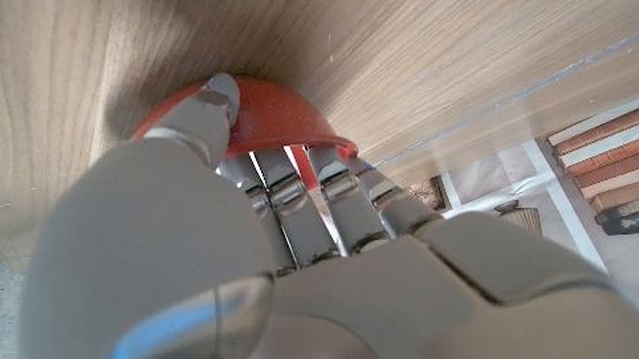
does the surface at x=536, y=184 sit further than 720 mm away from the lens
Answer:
No.
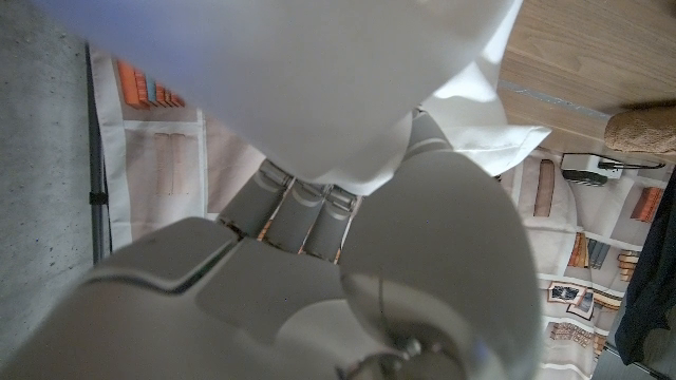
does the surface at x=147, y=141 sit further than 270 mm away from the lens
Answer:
Yes.
